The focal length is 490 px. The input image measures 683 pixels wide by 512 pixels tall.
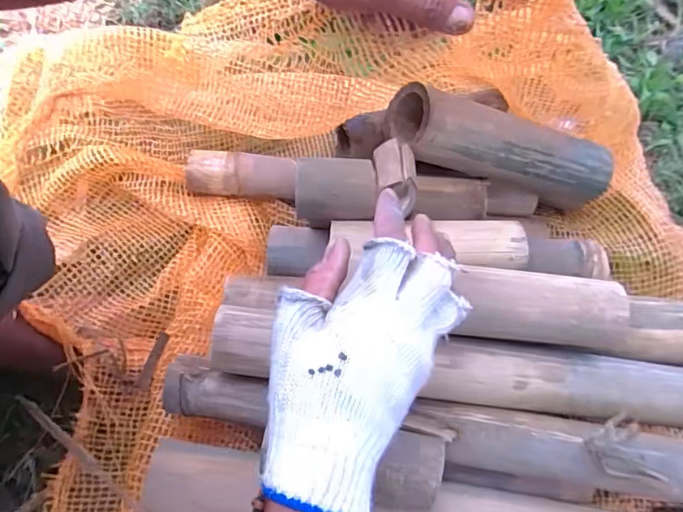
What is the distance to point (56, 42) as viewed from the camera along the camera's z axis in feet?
1.469

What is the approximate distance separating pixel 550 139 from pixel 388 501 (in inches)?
14.01

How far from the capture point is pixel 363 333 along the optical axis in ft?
0.870

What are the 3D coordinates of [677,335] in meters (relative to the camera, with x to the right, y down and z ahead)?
(0.305, 0.072, 0.441)

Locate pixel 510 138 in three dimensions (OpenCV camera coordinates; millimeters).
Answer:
(158, -110, 455)

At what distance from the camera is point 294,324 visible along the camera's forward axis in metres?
0.273

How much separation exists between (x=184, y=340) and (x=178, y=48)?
0.283 metres

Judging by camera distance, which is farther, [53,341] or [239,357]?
[53,341]

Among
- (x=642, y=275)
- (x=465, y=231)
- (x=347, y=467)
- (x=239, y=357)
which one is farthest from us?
(x=642, y=275)

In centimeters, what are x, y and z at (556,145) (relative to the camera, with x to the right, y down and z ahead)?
(21.3, -10.9, 48.1)

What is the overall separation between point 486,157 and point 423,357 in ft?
0.769

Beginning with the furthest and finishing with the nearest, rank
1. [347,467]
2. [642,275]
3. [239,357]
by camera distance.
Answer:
1. [642,275]
2. [239,357]
3. [347,467]

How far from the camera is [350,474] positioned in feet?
0.832

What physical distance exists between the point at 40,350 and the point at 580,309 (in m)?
0.489

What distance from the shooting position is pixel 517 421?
0.404 metres

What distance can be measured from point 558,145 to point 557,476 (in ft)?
1.002

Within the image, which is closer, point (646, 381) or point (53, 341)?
point (646, 381)

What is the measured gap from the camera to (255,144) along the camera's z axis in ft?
1.960

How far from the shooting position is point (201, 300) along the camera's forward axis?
483 mm

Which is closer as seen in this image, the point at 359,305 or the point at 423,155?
the point at 359,305

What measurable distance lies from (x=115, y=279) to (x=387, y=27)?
37.6cm

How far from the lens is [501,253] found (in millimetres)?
419

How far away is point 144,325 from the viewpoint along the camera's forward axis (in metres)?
0.499
